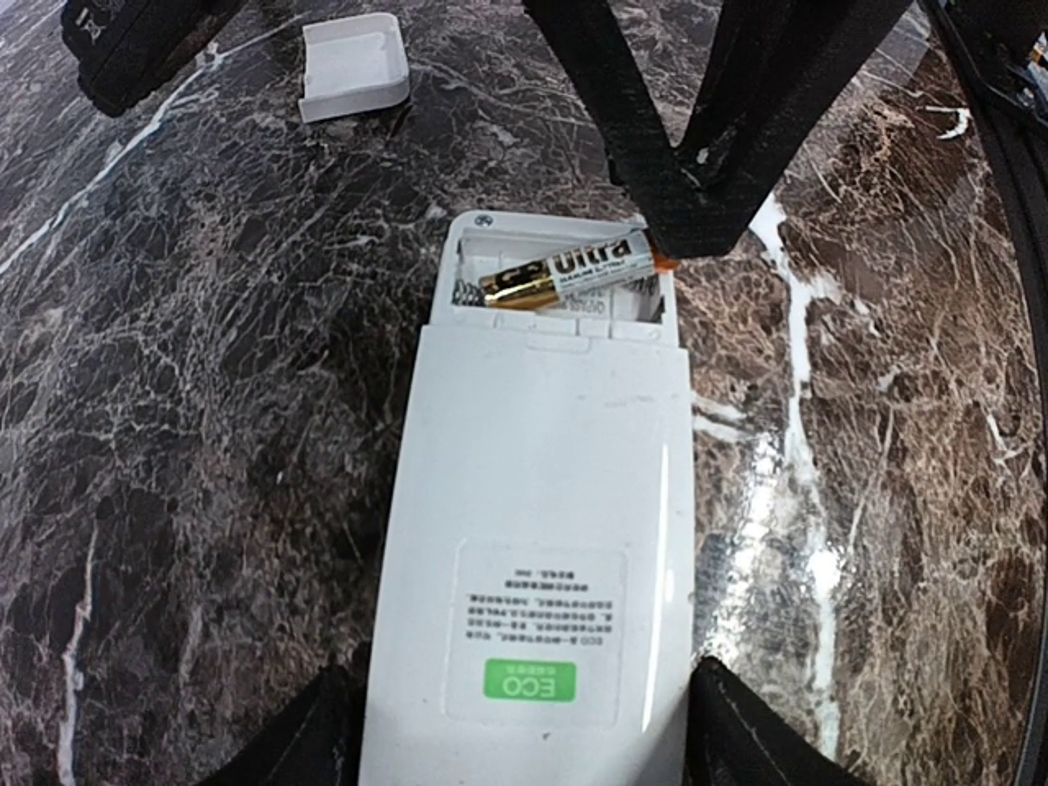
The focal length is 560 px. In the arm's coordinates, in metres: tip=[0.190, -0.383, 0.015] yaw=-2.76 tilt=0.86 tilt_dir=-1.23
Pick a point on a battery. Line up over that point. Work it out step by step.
Battery: pixel (565, 271)
Going straight down, the gripper lands at: (523, 692)
Error right in the picture ≈ 0.011 m
Error up in the picture ≈ 0.083 m
Picture right, in the arm's axes = (cos(yaw), sin(yaw)) = (cos(-2.76), sin(-2.76)) = (-0.928, -0.372)
Picture up, in the arm's axes = (-sin(yaw), cos(yaw)) = (0.372, -0.928)
Move = error right * picture right + error up * picture up = 0.011 * (-0.928, -0.372) + 0.083 * (0.372, -0.928) = (0.021, -0.081) m
New position = tip + move = (0.190, -0.383) + (0.021, -0.081) = (0.211, -0.464) m
Distance to move = sqrt(0.021^2 + (-0.081)^2) = 0.084 m
Lined up before the move (within 0.02 m)? 0.084 >= 0.02, so no
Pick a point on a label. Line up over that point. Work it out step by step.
Label: pixel (539, 629)
Going straight down, the gripper lands at: (523, 692)
Error right in the picture ≈ 0.003 m
Error up in the picture ≈ 0.012 m
Picture right, in the arm's axes = (cos(yaw), sin(yaw)) = (cos(-2.76), sin(-2.76)) = (-0.928, -0.372)
Picture up, in the arm's axes = (-sin(yaw), cos(yaw)) = (0.372, -0.928)
Move = error right * picture right + error up * picture up = 0.003 * (-0.928, -0.372) + 0.012 * (0.372, -0.928) = (0.002, -0.012) m
New position = tip + move = (0.190, -0.383) + (0.002, -0.012) = (0.192, -0.395) m
Distance to move = sqrt(0.002^2 + (-0.012)^2) = 0.012 m
Lined up before the move (within 0.02 m)? 0.012 < 0.02, so yes
